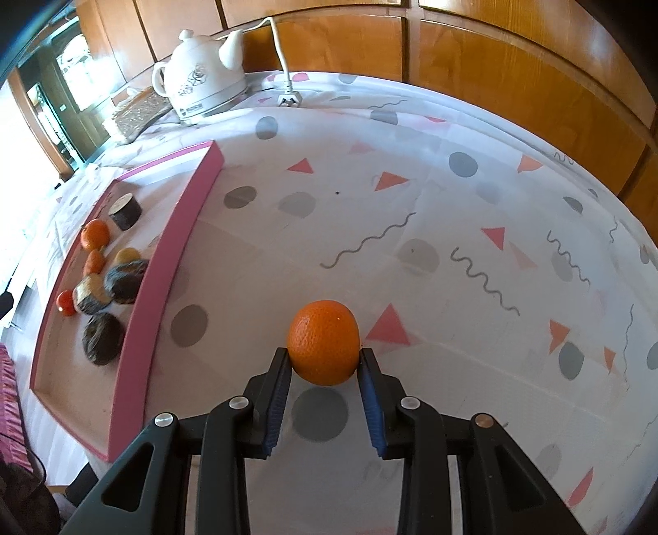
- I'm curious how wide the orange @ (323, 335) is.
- 0.032 m
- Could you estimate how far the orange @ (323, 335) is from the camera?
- 0.105 m
